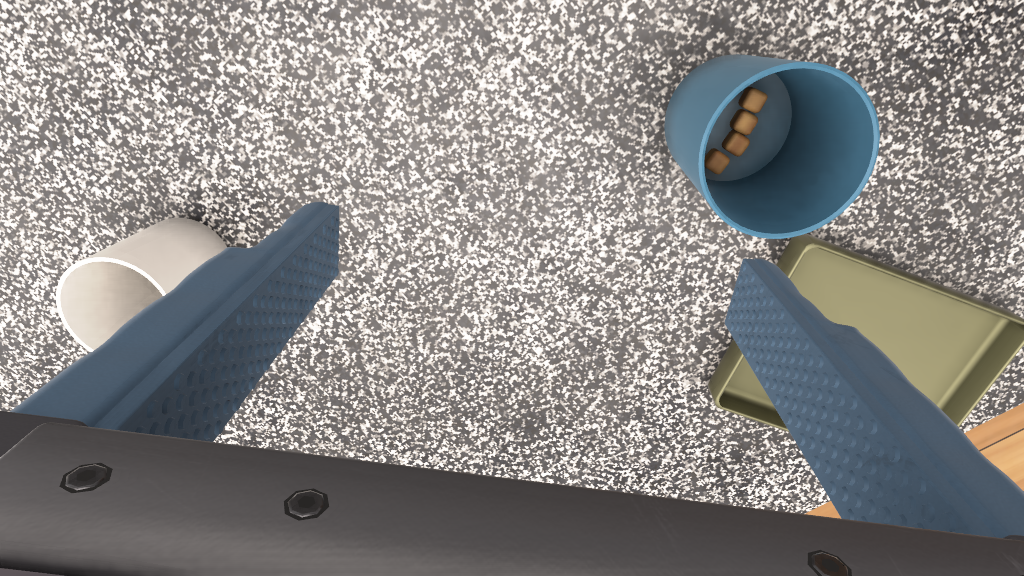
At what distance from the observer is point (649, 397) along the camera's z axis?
50.7 centimetres

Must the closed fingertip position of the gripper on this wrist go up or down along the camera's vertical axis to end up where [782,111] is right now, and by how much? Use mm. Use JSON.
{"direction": "up", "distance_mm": 105}

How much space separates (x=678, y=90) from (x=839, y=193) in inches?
4.73

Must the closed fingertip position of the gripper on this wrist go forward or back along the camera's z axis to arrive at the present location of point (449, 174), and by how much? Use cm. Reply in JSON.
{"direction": "forward", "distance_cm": 23.2}

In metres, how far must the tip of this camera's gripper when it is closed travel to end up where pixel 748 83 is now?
0.169

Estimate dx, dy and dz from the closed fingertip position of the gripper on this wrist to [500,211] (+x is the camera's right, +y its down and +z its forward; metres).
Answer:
(-0.016, -0.047, 0.242)

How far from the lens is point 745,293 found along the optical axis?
0.197m

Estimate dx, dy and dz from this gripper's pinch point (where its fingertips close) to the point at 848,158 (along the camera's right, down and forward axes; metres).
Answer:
(0.170, -0.061, 0.131)

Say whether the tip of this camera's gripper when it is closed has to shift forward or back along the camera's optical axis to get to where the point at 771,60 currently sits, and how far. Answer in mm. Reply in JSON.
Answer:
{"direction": "forward", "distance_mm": 119}

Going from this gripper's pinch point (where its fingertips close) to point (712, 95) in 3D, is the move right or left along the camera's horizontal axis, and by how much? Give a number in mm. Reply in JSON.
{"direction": "right", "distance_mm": 95}

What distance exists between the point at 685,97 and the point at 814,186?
0.089m

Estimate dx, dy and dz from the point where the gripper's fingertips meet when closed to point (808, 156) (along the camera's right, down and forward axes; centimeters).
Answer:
(16.8, -7.1, 17.3)

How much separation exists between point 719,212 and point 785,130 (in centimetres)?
12.4

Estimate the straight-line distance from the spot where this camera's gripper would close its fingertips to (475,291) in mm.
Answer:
269

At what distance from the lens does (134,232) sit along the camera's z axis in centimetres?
46.5

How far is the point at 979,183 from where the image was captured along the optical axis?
43.2 centimetres

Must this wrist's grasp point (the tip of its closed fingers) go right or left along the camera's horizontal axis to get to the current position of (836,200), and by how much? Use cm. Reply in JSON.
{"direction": "right", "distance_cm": 16.2}

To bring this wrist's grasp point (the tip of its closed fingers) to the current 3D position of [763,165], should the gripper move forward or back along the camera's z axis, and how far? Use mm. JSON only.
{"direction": "forward", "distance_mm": 214}

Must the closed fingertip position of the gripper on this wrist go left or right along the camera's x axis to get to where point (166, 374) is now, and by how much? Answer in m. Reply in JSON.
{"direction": "left", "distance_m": 0.067}

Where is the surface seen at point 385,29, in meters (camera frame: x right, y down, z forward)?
(-0.080, -0.163, 0.405)
